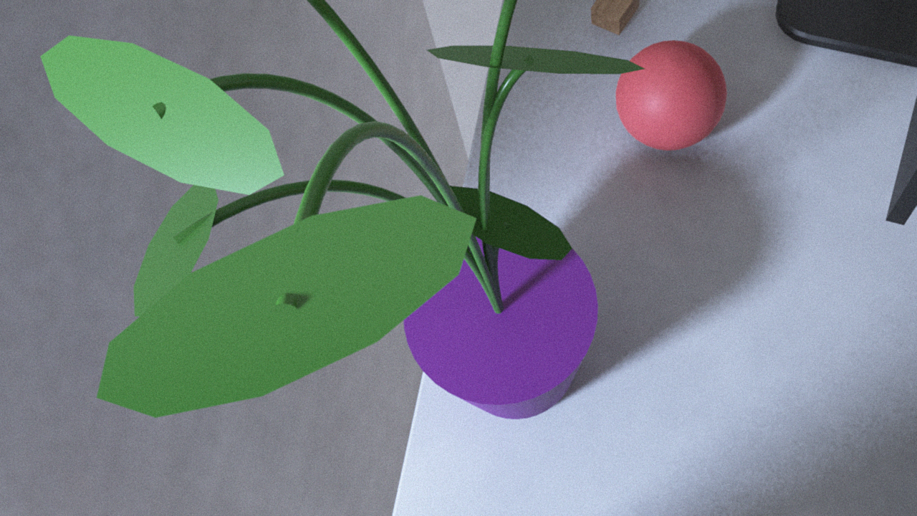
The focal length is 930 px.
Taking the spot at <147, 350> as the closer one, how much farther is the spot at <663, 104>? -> approx. 375 mm
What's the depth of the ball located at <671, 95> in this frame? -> approx. 540 mm
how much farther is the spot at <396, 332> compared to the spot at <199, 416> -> approx. 515 mm
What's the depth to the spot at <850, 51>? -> approx. 598 mm
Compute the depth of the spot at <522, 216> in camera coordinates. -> approx. 409 mm
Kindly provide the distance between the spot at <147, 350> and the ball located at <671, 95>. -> approx. 428 mm
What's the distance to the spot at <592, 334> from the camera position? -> approx. 459 mm
